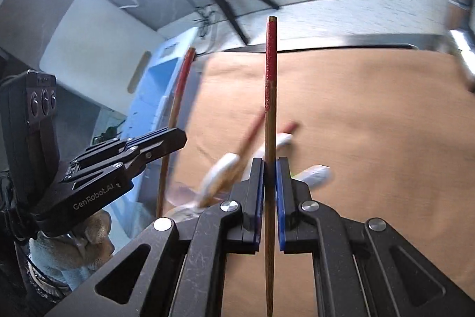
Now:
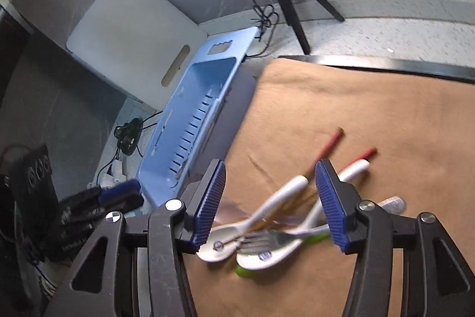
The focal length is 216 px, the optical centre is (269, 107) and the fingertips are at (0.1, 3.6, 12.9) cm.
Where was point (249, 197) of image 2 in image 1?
[197, 179]
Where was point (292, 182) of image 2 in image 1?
[224, 159]
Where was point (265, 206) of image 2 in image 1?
[204, 183]
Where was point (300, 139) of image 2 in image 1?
[234, 122]
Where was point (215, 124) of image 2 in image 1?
[167, 118]
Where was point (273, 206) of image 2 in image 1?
[212, 183]
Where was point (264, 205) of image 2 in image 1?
[204, 182]
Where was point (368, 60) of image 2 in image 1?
[300, 42]
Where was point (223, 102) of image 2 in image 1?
[170, 98]
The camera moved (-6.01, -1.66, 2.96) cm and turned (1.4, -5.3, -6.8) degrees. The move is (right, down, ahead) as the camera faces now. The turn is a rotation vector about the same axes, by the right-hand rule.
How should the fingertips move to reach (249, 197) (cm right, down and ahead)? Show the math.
In image 1: (197, 179)
Lens distortion: too large to triangulate
Depth by eye ≈ 25.3 cm
Right of the camera ≈ -2.6 cm
Down from the camera ≈ 11.2 cm
Offset = (right, down, depth) - fingertips = (-2.6, 11.2, 25.3) - (0.1, 3.6, 12.9) = (-2.7, 7.6, 12.4) cm
Between the fingers? no
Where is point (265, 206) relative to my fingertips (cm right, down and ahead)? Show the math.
In image 1: (204, 183)
Lens distortion: too large to triangulate
Depth by eye ≈ 21.4 cm
Right of the camera ≈ -0.5 cm
Down from the camera ≈ 10.5 cm
Offset = (right, down, depth) - fingertips = (-0.5, 10.5, 21.4) - (0.1, 3.6, 12.9) = (-0.6, 6.9, 8.5) cm
Between the fingers? no
